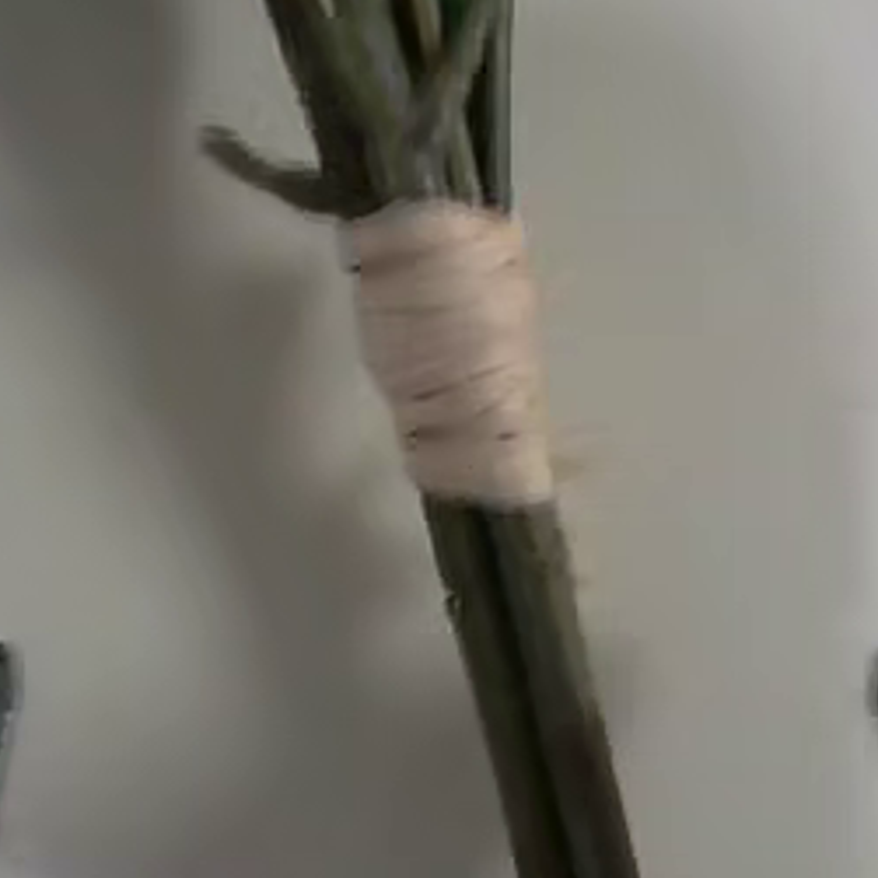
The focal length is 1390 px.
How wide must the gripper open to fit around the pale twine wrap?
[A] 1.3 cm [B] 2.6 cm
[A]
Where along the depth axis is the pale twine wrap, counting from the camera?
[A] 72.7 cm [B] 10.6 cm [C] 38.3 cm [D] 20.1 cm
[B]
